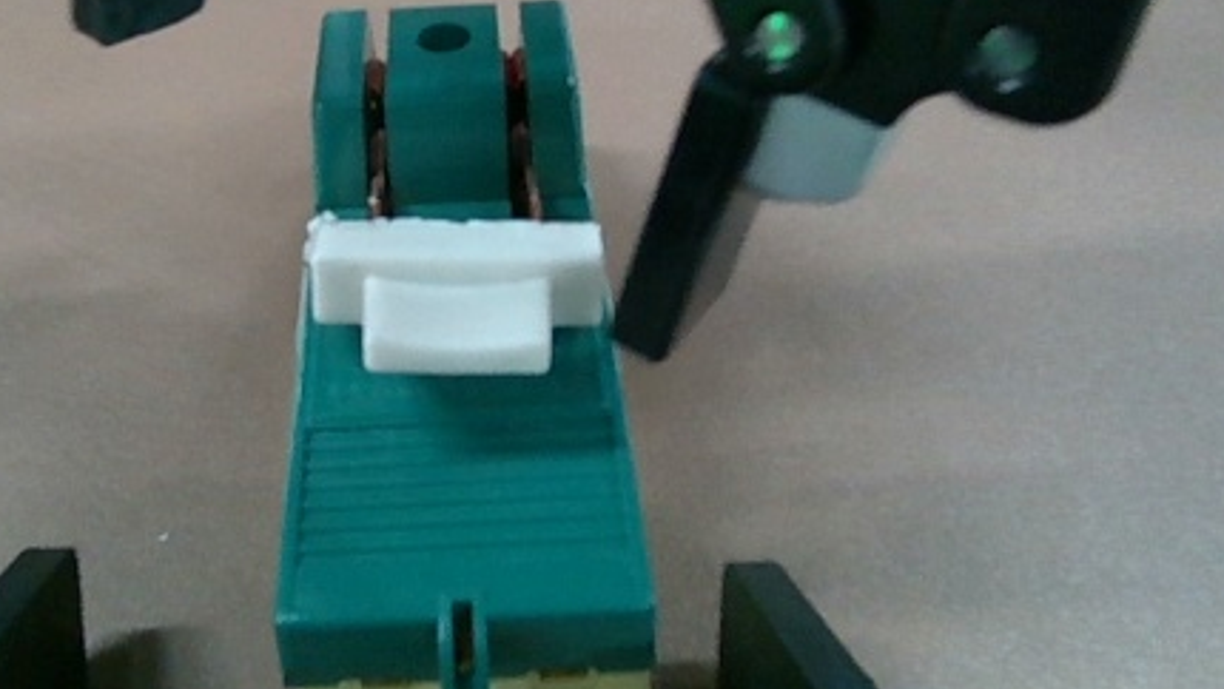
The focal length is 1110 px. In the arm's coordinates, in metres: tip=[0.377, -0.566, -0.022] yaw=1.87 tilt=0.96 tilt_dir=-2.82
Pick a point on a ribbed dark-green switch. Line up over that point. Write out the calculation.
Ribbed dark-green switch: at (459, 417)
Where the gripper would land: (403, 617)
Offset right in the image ≈ 0.011 m
Offset up in the image ≈ 0.004 m
Image right, in the arm's axes = (cos(yaw), sin(yaw)) = (cos(1.87), sin(1.87)) = (-0.295, 0.956)
Image up, in the arm's axes = (-sin(yaw), cos(yaw)) = (-0.956, -0.295)
Move = offset right × image right + offset up × image up = 0.011 × (-0.295, 0.956) + 0.004 × (-0.956, -0.295) = (-0.007, 0.009) m
Goal = tip + move = (0.377, -0.566) + (-0.007, 0.009) = (0.370, -0.557) m
Distance to move = √((-0.007)² + 0.009²) = 0.011 m
Lined up before the move (within 0.02 m)? 0.011 < 0.02, so yes
